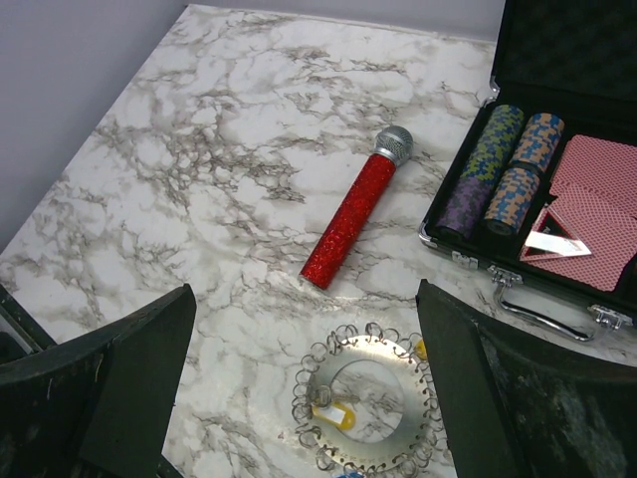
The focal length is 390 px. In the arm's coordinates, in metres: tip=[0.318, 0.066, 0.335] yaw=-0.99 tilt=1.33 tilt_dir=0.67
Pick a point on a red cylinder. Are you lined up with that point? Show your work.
Red cylinder: pixel (332, 248)
Going straight down, the gripper lands at: (412, 378)
Offset right in the image: about -0.076 m
Offset up in the image: about 0.150 m
Image right, in the arm's axes = (cos(yaw), sin(yaw)) = (cos(-0.99), sin(-0.99)) = (0.549, -0.836)
Image up, in the arm's axes = (-sin(yaw), cos(yaw)) = (0.836, 0.549)
Move = offset right * image right + offset up * image up = -0.076 * (0.549, -0.836) + 0.150 * (0.836, 0.549) = (0.084, 0.146) m
Target = tip + move = (0.318, 0.066) + (0.084, 0.146) = (0.402, 0.212) m
Length of the move = sqrt(0.084^2 + 0.146^2) = 0.168 m
Lined up (within 0.02 m)? 0.168 >= 0.02, so no
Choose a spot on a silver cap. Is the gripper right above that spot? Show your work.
Silver cap: pixel (394, 141)
Going straight down, the gripper lands at: (412, 378)
Offset right in the image: about 0.013 m (measured in the arm's xy plane; from this camera angle, the point appears left of the landing spot)
Offset up in the image: about 0.277 m
Image right, in the arm's axes = (cos(yaw), sin(yaw)) = (cos(-0.99), sin(-0.99)) = (0.549, -0.836)
Image up, in the arm's axes = (-sin(yaw), cos(yaw)) = (0.836, 0.549)
Move = offset right * image right + offset up * image up = 0.013 * (0.549, -0.836) + 0.277 * (0.836, 0.549) = (0.239, 0.141) m
Target = tip + move = (0.318, 0.066) + (0.239, 0.141) = (0.557, 0.207) m
Length of the move = sqrt(0.239^2 + 0.141^2) = 0.277 m
Lined up (within 0.02 m)? 0.277 >= 0.02, so no
